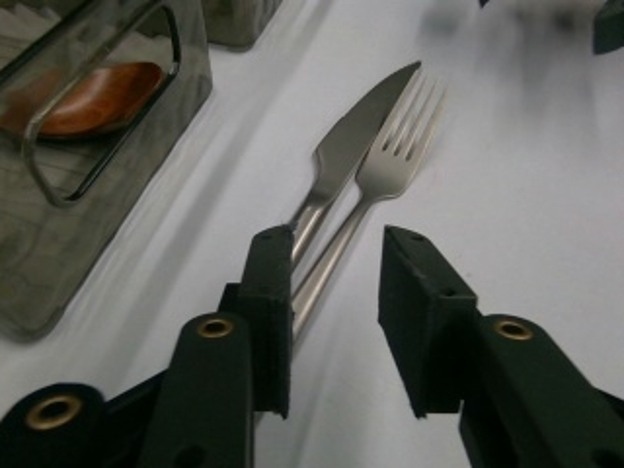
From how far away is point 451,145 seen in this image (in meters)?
0.206

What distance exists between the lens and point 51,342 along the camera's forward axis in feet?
0.453

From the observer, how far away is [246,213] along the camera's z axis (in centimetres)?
17.4

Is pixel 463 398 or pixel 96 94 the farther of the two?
pixel 96 94

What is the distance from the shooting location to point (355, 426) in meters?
0.131

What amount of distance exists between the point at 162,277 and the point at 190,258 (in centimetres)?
1.2

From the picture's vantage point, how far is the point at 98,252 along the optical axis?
0.505 ft

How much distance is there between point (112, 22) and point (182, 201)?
0.070 m

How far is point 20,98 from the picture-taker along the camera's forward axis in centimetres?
10.2

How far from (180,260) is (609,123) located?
226mm

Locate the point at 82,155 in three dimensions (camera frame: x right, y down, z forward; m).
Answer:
(-0.100, -0.035, 0.181)

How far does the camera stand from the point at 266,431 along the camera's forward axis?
0.420 ft

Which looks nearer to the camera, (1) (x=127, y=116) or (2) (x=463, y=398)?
(2) (x=463, y=398)

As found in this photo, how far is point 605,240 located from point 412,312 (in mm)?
143

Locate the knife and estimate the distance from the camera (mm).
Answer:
(355, 137), 199 mm

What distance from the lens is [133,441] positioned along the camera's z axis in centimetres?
6.1

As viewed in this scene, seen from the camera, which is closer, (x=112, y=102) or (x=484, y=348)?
(x=484, y=348)

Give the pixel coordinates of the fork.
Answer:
[398, 162]

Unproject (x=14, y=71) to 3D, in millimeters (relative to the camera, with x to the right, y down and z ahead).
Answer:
(-72, -39, 100)
